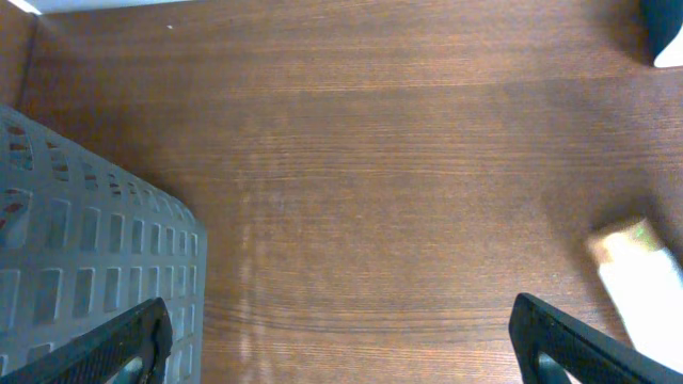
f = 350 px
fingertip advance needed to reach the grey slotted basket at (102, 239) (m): 0.11
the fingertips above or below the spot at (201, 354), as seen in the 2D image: above
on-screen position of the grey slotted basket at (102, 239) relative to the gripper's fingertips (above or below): above
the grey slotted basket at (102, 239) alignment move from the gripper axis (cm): left: 15, down: 5
